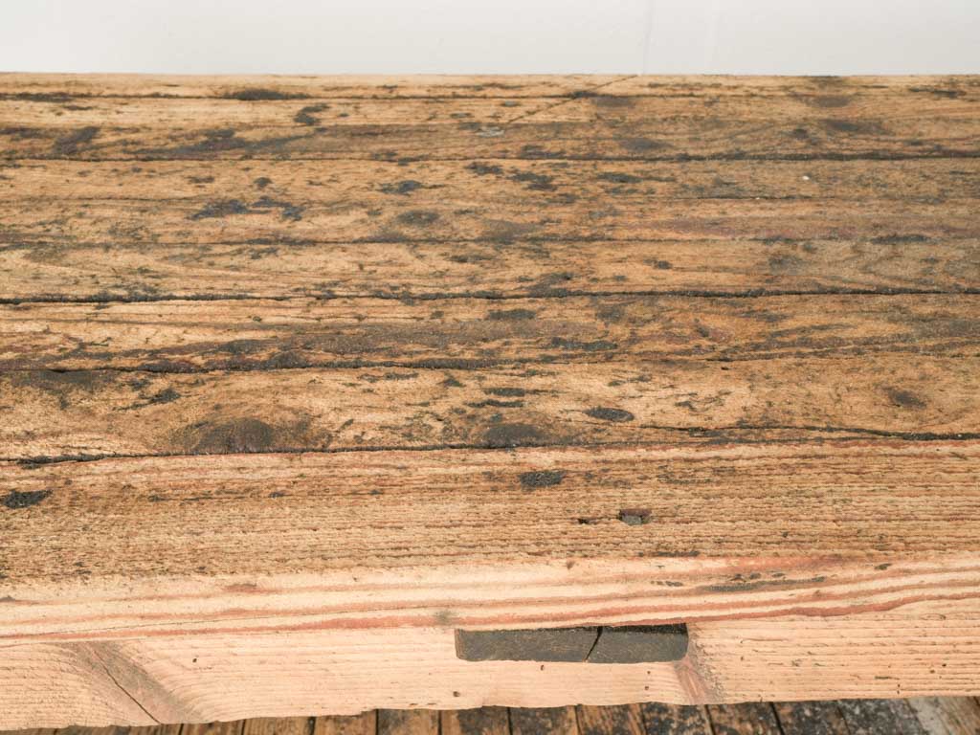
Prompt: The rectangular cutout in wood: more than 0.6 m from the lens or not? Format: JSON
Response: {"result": true}

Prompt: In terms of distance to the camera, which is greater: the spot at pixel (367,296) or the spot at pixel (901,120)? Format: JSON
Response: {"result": "spot at pixel (901,120)"}

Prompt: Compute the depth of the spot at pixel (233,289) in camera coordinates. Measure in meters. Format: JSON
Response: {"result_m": 1.076}

